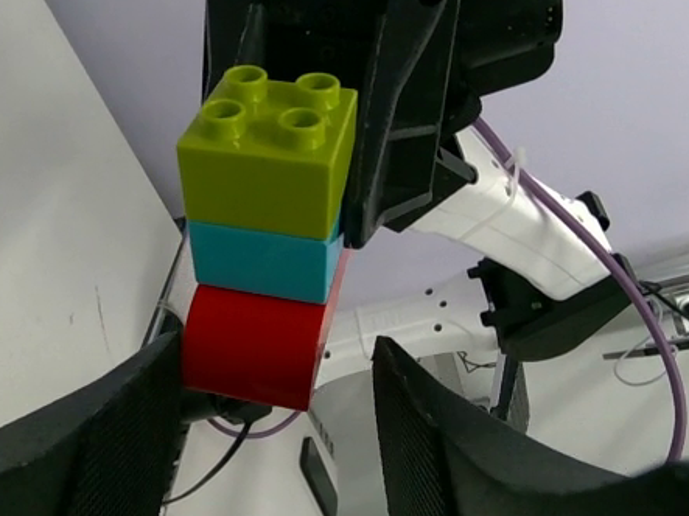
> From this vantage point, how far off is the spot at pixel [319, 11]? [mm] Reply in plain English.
About 199 millimetres from the camera.
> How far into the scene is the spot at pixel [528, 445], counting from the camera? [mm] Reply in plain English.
About 85 millimetres from the camera.
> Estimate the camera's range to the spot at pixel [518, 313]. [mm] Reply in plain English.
Roughly 511 millimetres from the viewpoint.
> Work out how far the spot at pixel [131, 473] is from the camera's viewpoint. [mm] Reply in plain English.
Maybe 100 millimetres.
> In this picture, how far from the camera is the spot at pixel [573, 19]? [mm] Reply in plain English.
Estimated at 661 millimetres.
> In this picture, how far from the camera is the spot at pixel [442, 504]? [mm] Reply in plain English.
It's about 74 millimetres away.
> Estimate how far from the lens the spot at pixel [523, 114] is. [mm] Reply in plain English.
Roughly 722 millimetres.
